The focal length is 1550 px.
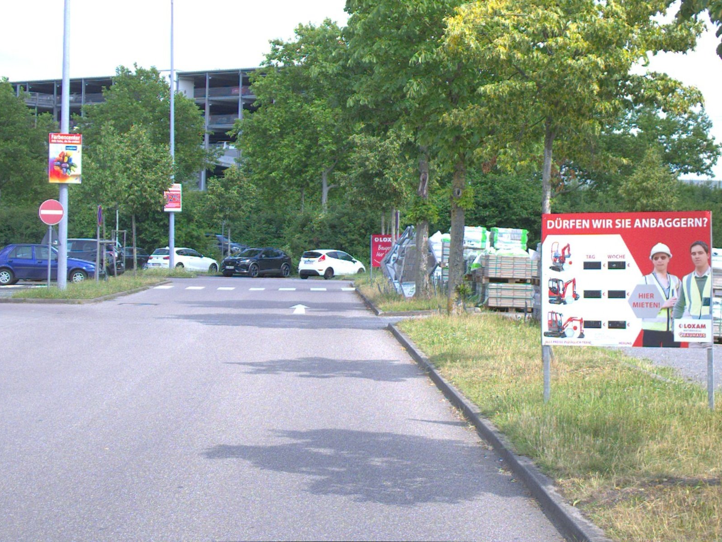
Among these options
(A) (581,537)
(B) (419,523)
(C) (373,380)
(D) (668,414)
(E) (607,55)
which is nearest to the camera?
(A) (581,537)

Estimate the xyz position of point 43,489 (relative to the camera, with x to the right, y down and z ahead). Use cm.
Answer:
(-194, 133, 941)

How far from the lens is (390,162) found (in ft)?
150

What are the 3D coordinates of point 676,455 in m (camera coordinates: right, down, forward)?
(2.01, 1.17, 9.88)

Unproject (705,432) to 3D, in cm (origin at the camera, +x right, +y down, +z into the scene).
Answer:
(236, 110, 1067)

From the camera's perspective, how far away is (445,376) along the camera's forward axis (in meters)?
17.2

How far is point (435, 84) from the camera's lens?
24.4 metres

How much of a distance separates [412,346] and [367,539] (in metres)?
14.9

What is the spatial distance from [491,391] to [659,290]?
11.4ft

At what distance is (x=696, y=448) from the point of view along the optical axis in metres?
10.2

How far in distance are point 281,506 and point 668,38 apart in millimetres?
8592

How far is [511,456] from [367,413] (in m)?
3.21

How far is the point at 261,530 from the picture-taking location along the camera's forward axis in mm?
8199

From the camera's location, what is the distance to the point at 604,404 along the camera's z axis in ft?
38.5

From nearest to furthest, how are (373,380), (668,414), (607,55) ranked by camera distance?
(668,414)
(607,55)
(373,380)

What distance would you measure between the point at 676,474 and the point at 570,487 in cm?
67

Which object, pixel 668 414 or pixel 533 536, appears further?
pixel 668 414

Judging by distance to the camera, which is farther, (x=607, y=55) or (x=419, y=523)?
(x=607, y=55)

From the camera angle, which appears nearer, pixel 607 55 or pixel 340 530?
pixel 340 530

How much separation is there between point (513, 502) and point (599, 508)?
854mm

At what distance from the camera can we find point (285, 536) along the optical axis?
8.07 metres

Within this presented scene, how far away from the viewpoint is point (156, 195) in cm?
5347

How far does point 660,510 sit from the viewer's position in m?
7.95
